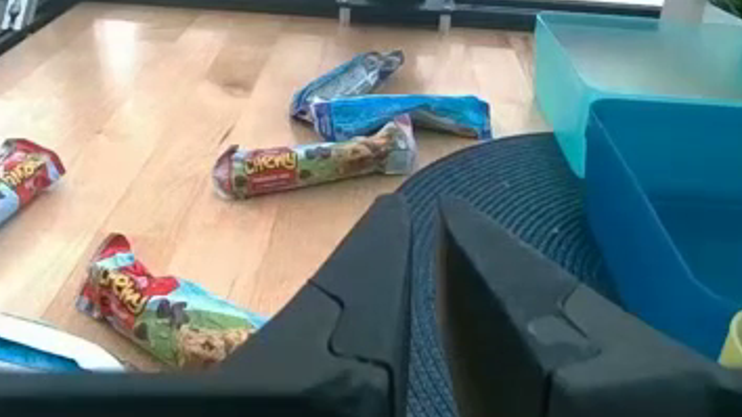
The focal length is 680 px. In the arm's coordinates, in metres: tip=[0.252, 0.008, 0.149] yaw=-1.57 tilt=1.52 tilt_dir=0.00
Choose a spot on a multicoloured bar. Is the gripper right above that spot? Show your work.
Multicoloured bar: pixel (164, 309)
Where the gripper would land: below the picture
Offset right in the picture: about -0.092 m
Offset up in the picture: about 0.143 m
Picture right, in the arm's axes = (cos(yaw), sin(yaw)) = (cos(-1.57), sin(-1.57)) = (0.001, -1.000)
Picture up, in the arm's axes = (-sin(yaw), cos(yaw)) = (1.000, 0.001)
Move = offset right * picture right + offset up * picture up = -0.092 * (0.001, -1.000) + 0.143 * (1.000, 0.001) = (0.143, 0.092) m
Goal = tip + move = (0.252, 0.008) + (0.143, 0.092) = (0.395, 0.100) m
Distance to move = sqrt(0.143^2 + 0.092^2) = 0.170 m
Lined up (within 0.02 m)? 0.170 >= 0.02, so no
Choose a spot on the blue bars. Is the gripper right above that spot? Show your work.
Blue bars: pixel (369, 101)
Where the gripper would land: below the picture
Offset right in the picture: about -0.004 m
Offset up in the picture: about 0.367 m
Picture right, in the arm's axes = (cos(yaw), sin(yaw)) = (cos(-1.57), sin(-1.57)) = (0.001, -1.000)
Picture up, in the arm's axes = (-sin(yaw), cos(yaw)) = (1.000, 0.001)
Move = offset right * picture right + offset up * picture up = -0.004 * (0.001, -1.000) + 0.367 * (1.000, 0.001) = (0.367, 0.004) m
Goal = tip + move = (0.252, 0.008) + (0.367, 0.004) = (0.619, 0.012) m
Distance to move = sqrt(0.367^2 + 0.004^2) = 0.367 m
Lined up (within 0.02 m)? 0.367 >= 0.02, so no
